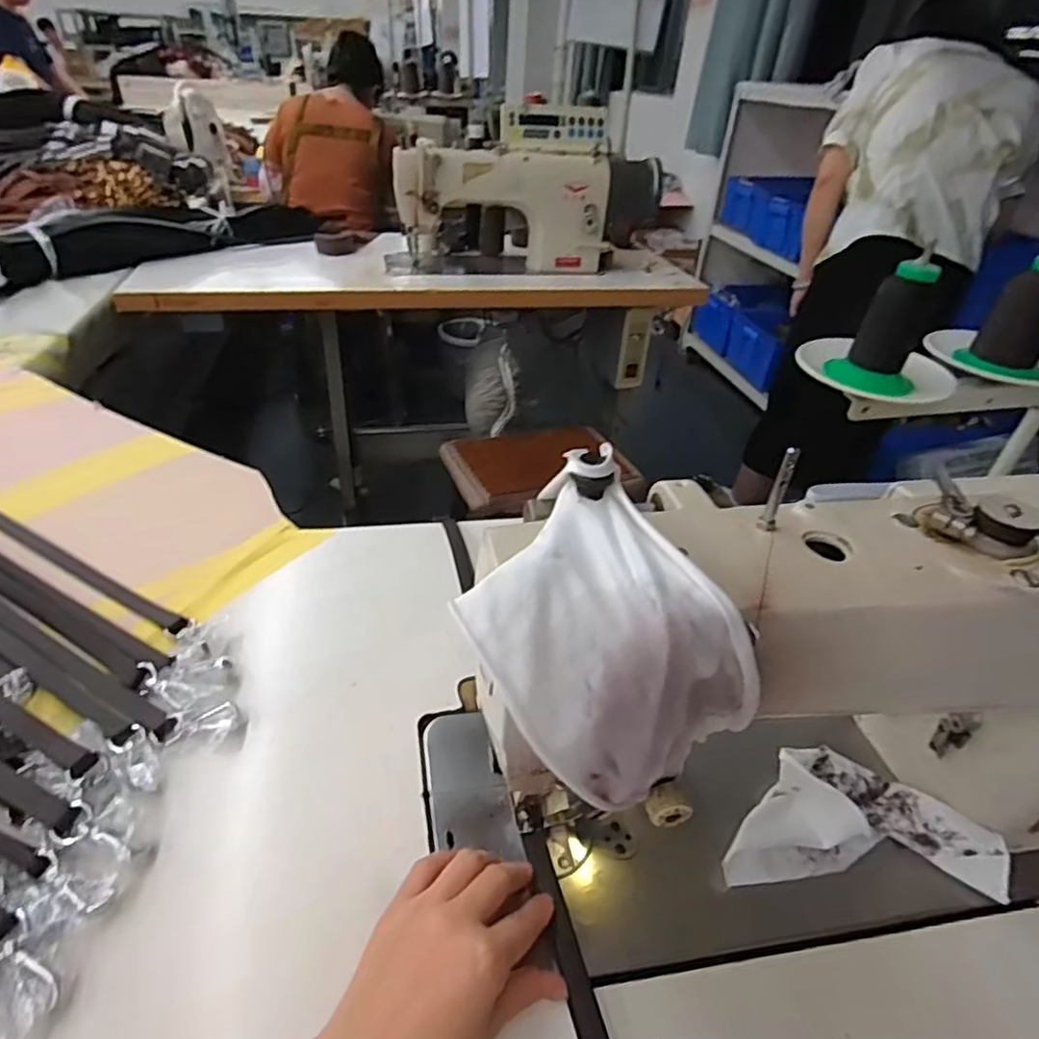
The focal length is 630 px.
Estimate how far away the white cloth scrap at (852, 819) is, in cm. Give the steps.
Edges: (731, 841), (1011, 857)
Real span ≈ 17.7 cm
Apparent span = √((1011 − 731)² + (857 − 841)²) = 280 px
Distance from the camera = focal length × real span / apparent span = 630 × 17.7 / 280 = 39.8 cm
